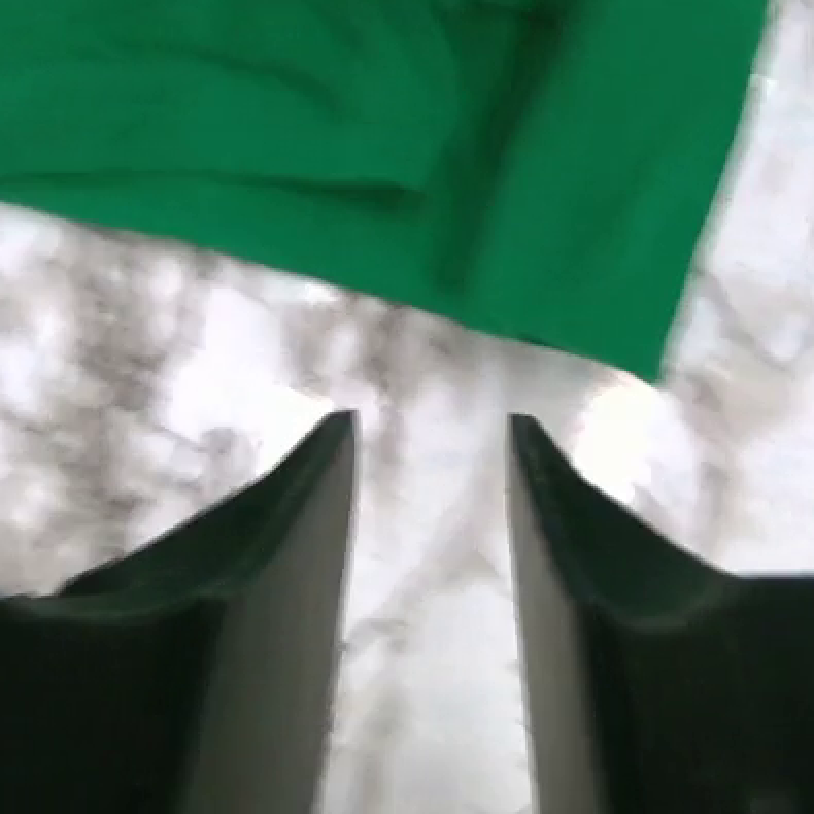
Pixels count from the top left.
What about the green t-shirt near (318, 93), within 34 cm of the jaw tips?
yes
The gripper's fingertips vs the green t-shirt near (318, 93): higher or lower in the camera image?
lower
